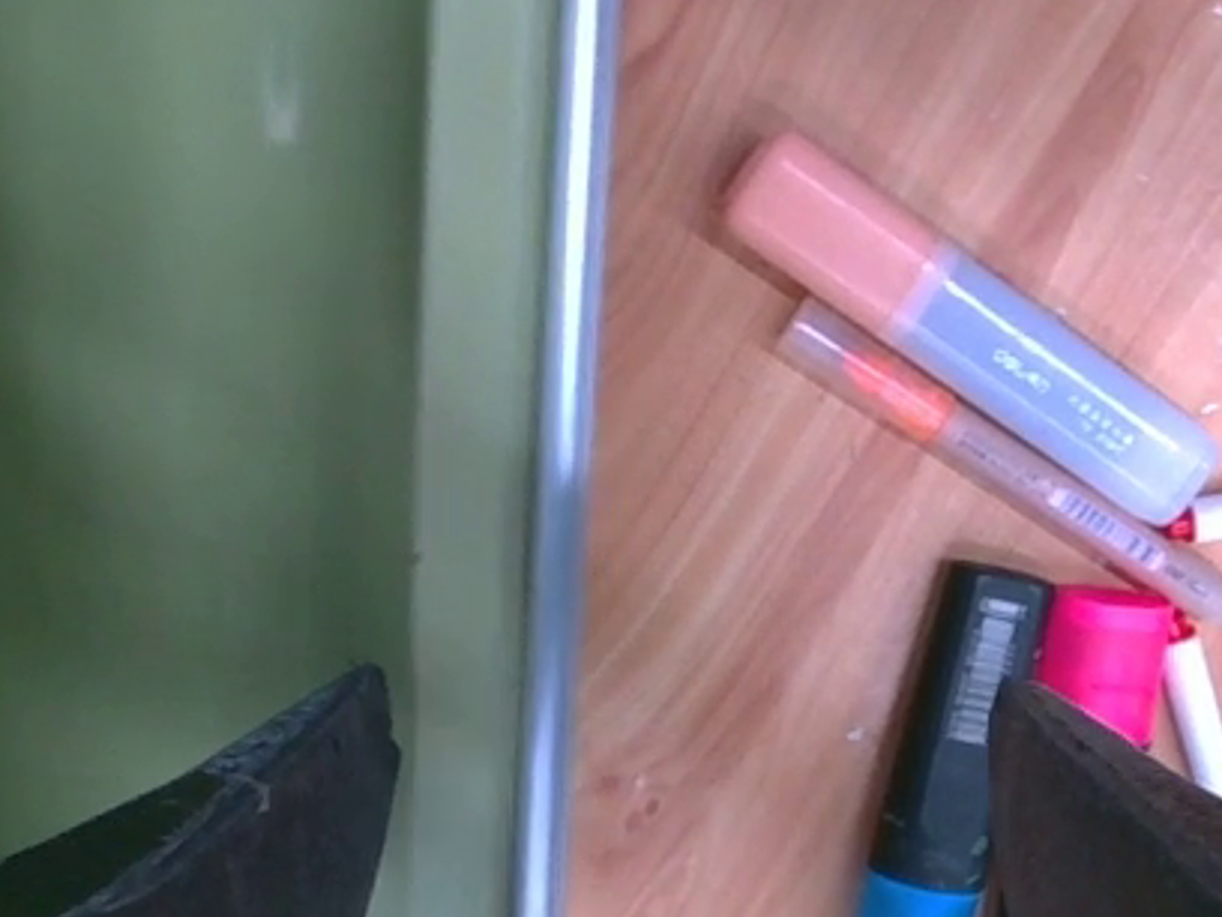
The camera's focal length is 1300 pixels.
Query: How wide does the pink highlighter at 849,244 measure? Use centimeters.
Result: 2.4 cm
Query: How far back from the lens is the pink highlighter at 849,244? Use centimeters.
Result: 25.8 cm
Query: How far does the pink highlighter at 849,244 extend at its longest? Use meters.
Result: 0.117 m
